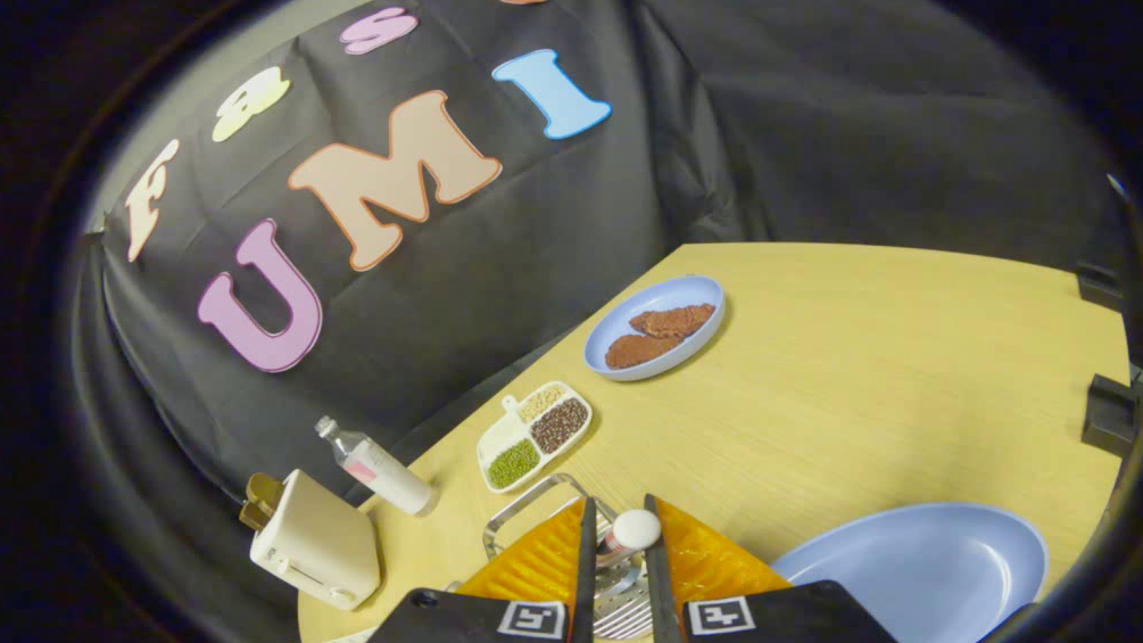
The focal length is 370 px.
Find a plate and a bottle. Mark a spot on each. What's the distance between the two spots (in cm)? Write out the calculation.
Plate: at (690, 289), depth ≈ 54.8 cm
Bottle: at (363, 456), depth ≈ 37.4 cm
Offset across the image ≈ 50.5 cm
Depth offset = 54.8 − 37.4 = 17.4 cm
Distance = √(offset across the image² + depth offset²) = √(50.5² + 17.4²) = 53.4 cm
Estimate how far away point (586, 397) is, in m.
0.48
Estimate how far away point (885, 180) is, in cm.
56.7
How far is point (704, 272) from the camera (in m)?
0.61
